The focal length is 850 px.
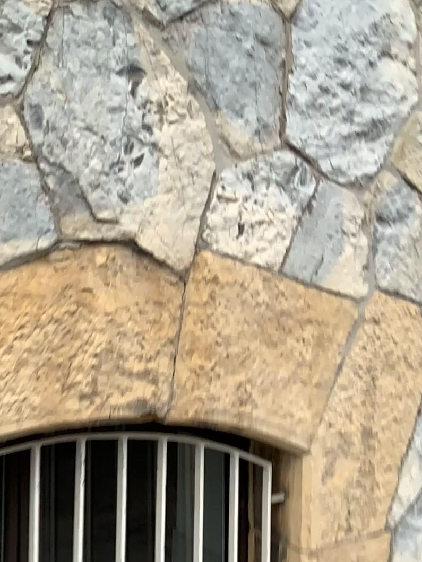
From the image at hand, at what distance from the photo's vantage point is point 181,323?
6.39 feet

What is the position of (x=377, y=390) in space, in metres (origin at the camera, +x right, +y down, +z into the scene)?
(0.45, 0.30, 2.29)

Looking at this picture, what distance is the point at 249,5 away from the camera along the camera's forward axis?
2.04 m

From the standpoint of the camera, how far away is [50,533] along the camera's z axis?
2.28 m

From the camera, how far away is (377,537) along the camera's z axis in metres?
2.31

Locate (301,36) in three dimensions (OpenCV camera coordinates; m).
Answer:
(0.23, -0.62, 2.13)

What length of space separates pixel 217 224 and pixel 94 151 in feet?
1.16

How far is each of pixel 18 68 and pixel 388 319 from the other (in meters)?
1.18

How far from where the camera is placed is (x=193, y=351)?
1.97 meters

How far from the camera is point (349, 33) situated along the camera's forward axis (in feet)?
7.27

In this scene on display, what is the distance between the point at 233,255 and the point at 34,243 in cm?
50

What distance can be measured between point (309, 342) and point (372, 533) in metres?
0.58

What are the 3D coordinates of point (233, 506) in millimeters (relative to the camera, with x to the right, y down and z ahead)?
(57, 562, 2116)

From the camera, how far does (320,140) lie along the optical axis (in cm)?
216

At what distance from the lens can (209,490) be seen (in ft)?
7.02

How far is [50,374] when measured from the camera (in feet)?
5.79
